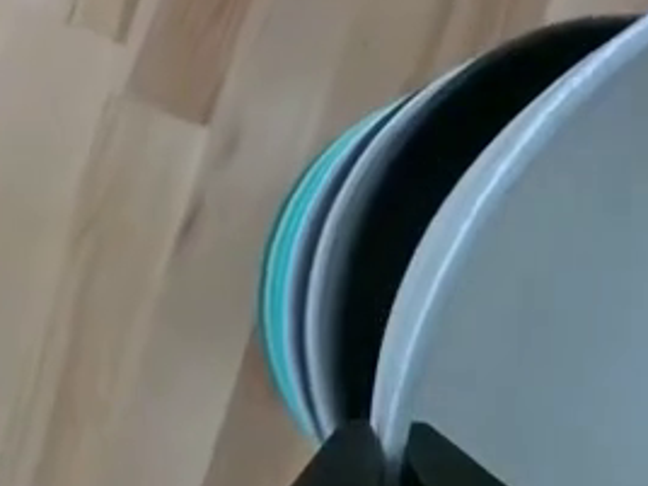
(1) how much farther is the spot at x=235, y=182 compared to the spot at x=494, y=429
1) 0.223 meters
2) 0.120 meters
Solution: 1
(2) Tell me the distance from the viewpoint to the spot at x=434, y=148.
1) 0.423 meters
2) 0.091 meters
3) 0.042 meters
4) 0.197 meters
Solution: 4
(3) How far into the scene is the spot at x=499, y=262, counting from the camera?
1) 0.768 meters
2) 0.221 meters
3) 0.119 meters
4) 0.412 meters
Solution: 3
